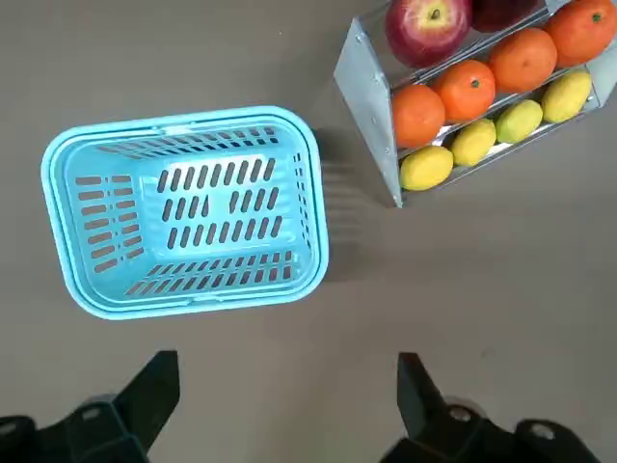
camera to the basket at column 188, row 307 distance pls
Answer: About 17.9 inches from the camera.
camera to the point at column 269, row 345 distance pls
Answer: About 25.9 inches from the camera.
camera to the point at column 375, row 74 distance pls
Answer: About 15.4 inches from the camera.
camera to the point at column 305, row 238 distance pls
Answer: About 21.8 inches from the camera.
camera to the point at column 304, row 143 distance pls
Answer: About 16.9 inches from the camera.
